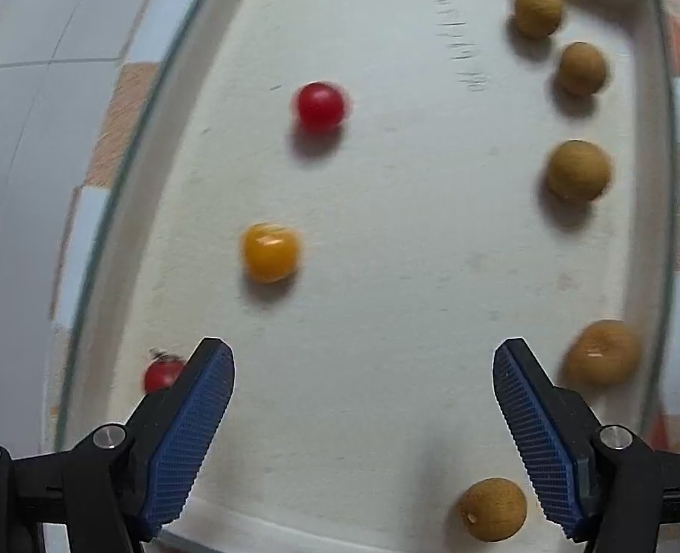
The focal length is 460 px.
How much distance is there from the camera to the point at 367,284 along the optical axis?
17.1 cm

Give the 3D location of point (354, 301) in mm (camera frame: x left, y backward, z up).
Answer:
(-5, -171, -9)

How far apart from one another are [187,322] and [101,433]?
0.325ft

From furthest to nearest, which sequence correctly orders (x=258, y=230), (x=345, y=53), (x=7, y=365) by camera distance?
(x=7, y=365) > (x=345, y=53) > (x=258, y=230)

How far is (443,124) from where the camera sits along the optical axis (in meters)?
0.176

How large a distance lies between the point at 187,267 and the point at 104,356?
0.051m

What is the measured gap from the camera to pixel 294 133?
180mm

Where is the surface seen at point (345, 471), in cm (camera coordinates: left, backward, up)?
(-0.1, -16.5, -7.5)

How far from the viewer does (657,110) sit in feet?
0.506

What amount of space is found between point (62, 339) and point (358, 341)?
0.441 ft

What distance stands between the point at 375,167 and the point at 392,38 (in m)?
0.063

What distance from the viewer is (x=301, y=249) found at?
0.174 m

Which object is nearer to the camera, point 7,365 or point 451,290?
point 451,290

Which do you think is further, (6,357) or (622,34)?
(6,357)

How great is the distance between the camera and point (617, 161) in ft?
0.561

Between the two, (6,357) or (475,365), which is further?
(6,357)

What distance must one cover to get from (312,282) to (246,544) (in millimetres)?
105

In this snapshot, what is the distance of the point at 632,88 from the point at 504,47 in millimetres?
69

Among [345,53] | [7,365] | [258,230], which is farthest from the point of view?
[7,365]

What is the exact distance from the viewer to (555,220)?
0.556ft

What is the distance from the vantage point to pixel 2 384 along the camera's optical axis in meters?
0.779

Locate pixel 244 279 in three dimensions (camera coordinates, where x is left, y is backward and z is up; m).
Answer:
(0.037, -0.175, -0.001)

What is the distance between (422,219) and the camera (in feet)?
0.565
